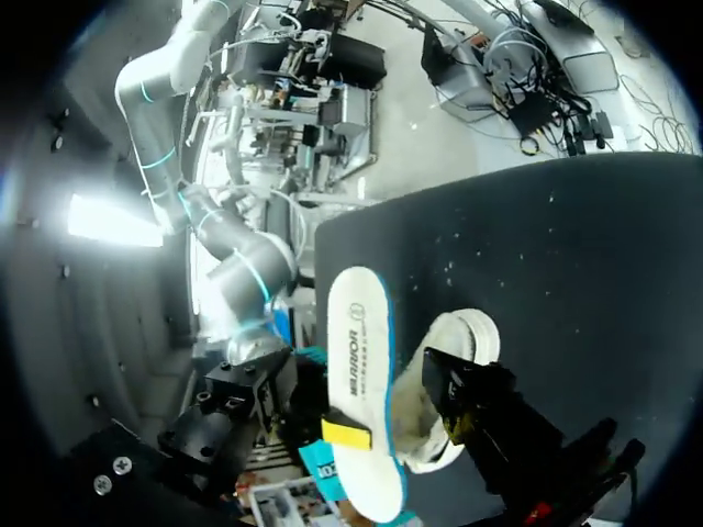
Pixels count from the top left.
[INFO] pixel column 167, row 261 observed depth: 385.2cm
[INFO] the insole at column 357, row 361 distance to camera: 15.6cm
[INFO] farther of pixel column 449, row 155 and the shoe at column 467, row 336: pixel column 449, row 155
